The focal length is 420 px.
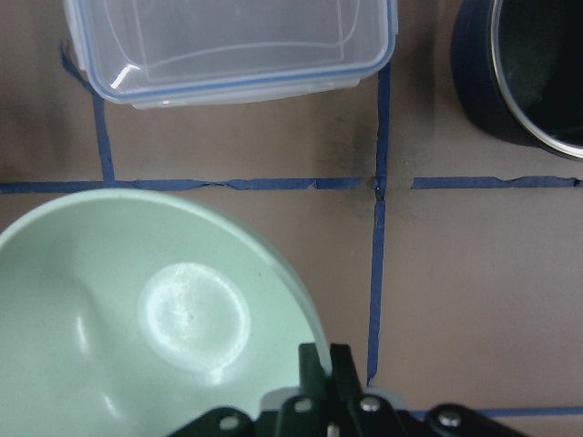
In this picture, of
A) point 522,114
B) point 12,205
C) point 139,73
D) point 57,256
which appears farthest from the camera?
point 12,205

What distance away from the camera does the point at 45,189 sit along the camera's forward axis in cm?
37.1

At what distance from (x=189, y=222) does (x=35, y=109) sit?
28.5 cm

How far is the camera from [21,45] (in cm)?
34.2

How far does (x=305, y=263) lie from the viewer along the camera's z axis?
0.388 meters

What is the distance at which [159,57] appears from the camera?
34.3cm

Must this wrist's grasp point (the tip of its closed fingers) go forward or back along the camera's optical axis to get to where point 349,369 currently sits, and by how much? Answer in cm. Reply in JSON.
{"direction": "back", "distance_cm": 2.3}

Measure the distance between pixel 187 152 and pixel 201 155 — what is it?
1.3 cm

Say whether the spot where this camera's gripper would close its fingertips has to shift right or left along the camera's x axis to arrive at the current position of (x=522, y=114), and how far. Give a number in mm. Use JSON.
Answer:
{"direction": "right", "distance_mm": 136}

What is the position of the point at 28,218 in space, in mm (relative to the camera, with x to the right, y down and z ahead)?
(-82, 0, 131)

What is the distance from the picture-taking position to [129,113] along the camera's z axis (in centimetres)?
35.5

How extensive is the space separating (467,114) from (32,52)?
0.363m

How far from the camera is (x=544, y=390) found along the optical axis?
1.387ft

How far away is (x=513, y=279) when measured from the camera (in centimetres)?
39.4

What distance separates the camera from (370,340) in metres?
0.408

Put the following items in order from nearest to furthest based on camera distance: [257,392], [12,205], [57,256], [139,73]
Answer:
[57,256], [257,392], [139,73], [12,205]

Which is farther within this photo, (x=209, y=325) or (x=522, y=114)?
(x=522, y=114)

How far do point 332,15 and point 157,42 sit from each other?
14.2cm

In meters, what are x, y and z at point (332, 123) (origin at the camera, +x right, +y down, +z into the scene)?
(0.033, -0.081, 0.359)

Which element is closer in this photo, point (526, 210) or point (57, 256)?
point (57, 256)

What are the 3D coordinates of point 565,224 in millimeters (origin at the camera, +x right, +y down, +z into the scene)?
(246, 5, 382)

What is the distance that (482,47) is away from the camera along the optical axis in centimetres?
27.2

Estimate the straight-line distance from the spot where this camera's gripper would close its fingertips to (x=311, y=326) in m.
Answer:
0.034

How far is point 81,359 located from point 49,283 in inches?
1.48

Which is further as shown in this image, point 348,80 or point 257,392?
point 348,80

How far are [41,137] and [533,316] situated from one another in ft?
1.557

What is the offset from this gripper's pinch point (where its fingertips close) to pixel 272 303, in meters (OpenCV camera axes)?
(-0.020, -0.024, 0.008)
